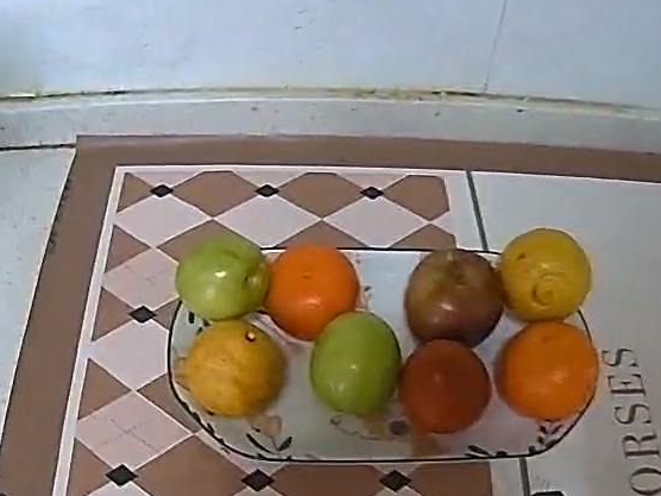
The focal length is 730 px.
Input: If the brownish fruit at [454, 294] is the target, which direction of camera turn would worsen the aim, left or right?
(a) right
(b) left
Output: b
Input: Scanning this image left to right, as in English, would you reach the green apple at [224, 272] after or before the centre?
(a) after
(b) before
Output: b
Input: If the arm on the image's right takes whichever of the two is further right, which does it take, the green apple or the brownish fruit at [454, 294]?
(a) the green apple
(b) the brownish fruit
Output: b
